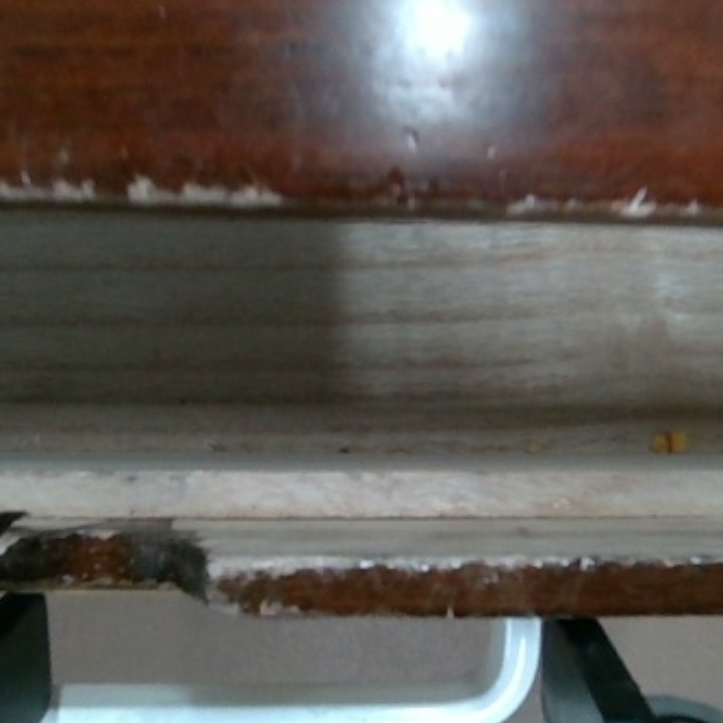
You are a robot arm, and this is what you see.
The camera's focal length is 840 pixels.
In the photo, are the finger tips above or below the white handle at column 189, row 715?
above
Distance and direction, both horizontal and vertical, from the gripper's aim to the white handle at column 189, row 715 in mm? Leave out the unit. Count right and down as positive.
(-28, 34)
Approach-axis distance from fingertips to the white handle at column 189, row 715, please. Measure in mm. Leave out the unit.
32
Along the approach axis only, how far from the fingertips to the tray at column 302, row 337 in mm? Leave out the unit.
19
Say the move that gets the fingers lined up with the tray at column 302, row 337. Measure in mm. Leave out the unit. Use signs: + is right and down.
(0, -57)
